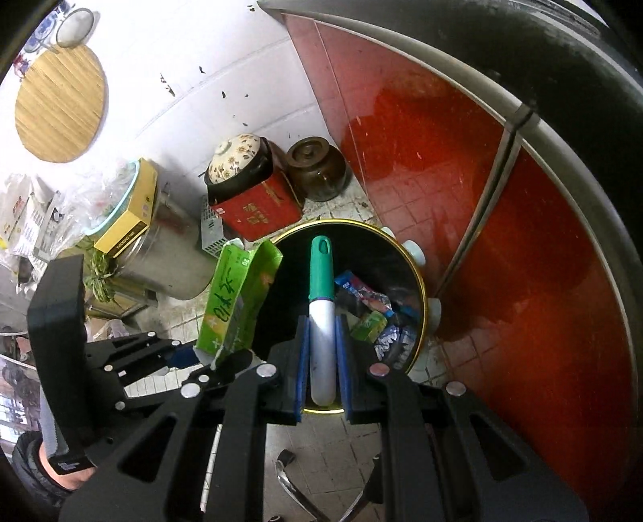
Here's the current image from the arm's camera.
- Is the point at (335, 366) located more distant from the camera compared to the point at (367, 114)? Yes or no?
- no
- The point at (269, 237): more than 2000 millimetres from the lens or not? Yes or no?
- no
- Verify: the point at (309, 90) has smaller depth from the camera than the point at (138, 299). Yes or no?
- yes
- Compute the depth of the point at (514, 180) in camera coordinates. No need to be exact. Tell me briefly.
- Looks like 109 millimetres.
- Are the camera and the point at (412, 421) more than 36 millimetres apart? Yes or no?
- yes
